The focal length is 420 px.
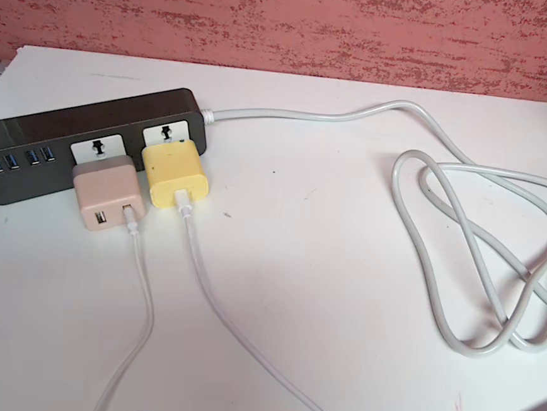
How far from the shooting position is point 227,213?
36.1cm

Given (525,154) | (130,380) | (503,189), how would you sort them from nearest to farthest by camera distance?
(130,380), (503,189), (525,154)

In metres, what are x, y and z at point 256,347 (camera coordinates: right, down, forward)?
(-0.008, 0.087, 0.291)

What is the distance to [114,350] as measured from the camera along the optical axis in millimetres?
293

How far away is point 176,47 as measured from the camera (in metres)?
0.478

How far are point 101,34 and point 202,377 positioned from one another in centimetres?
35.4

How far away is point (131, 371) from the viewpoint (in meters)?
0.284

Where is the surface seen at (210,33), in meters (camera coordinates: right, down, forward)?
(-0.061, -0.170, 0.463)

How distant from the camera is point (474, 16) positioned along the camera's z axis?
1.370 feet

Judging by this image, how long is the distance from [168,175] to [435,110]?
0.299 m

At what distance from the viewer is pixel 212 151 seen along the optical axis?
405mm

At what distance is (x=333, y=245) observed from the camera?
0.342 meters

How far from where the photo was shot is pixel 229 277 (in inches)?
12.78

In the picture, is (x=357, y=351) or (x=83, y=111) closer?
(x=357, y=351)

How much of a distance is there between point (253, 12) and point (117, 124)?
0.182 metres

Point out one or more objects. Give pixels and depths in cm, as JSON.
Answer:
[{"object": "pink charger", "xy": [104, 196], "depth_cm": 33.6}, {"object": "yellow charger", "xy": [175, 175], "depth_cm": 34.9}, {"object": "black power strip", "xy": [82, 142], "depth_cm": 34.8}]

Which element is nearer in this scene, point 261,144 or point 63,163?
point 63,163

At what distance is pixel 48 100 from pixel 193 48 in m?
0.142
